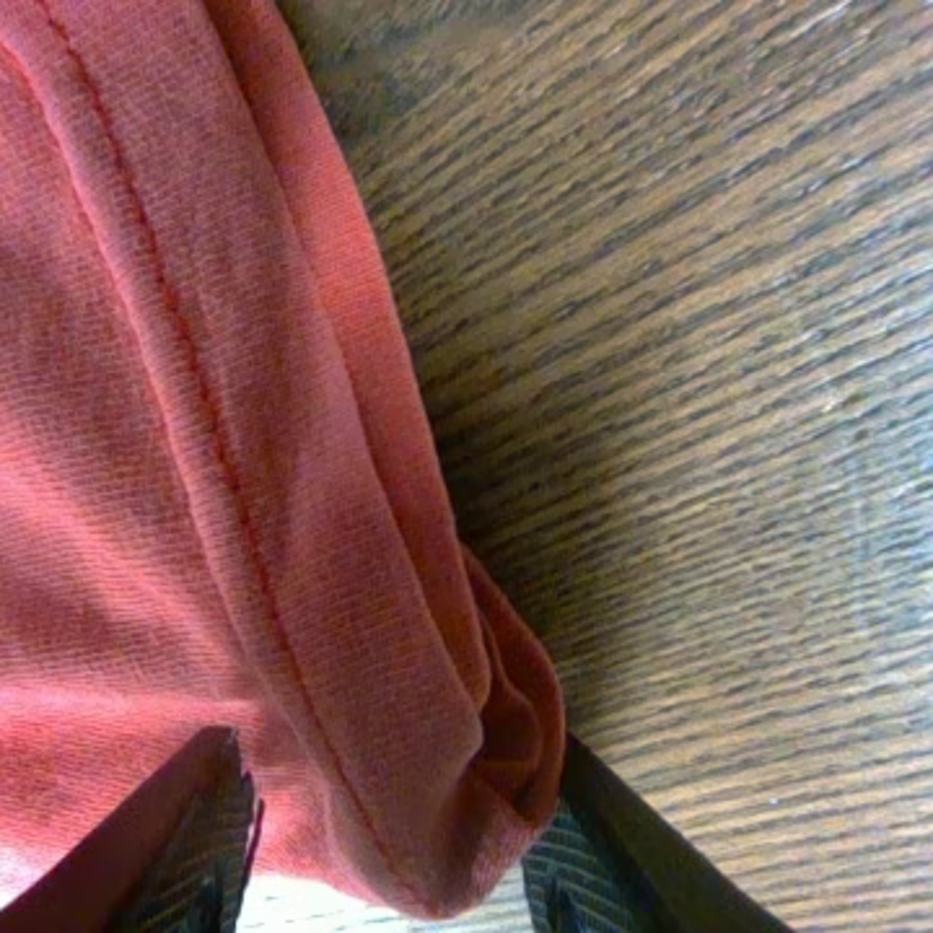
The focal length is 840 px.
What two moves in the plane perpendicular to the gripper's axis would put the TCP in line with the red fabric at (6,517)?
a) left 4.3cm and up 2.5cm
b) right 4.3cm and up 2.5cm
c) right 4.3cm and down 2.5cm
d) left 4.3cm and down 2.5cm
a
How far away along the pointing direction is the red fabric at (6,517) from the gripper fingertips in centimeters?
1.4cm
